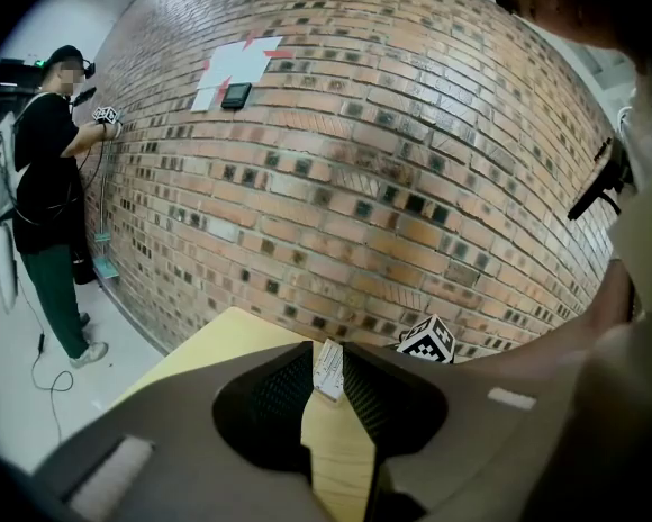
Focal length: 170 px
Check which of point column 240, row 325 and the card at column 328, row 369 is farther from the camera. point column 240, row 325
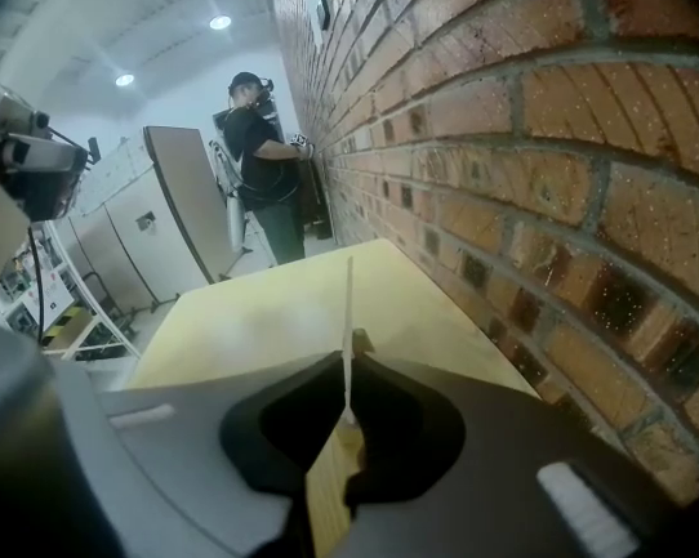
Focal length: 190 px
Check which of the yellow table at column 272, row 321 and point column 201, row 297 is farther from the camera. point column 201, row 297
